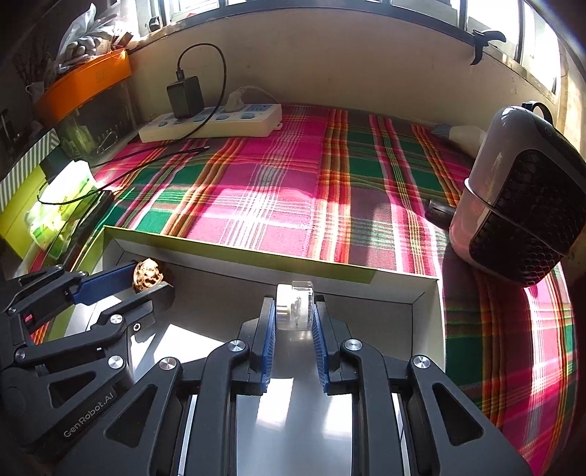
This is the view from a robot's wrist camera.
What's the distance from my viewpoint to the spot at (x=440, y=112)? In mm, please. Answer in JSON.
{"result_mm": 283}
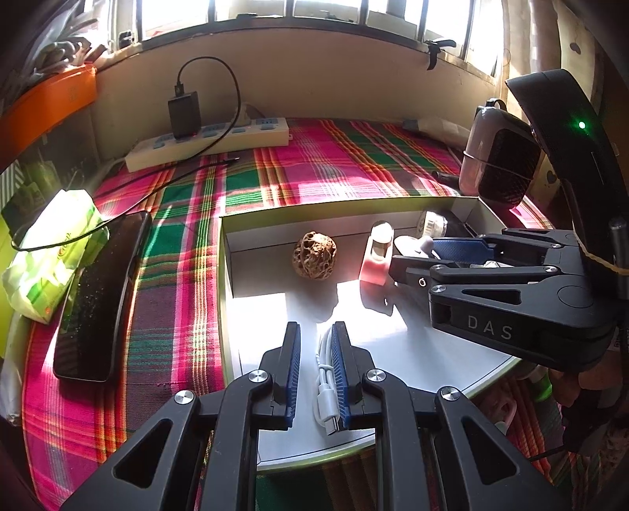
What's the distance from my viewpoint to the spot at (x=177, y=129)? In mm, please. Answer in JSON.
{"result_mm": 268}
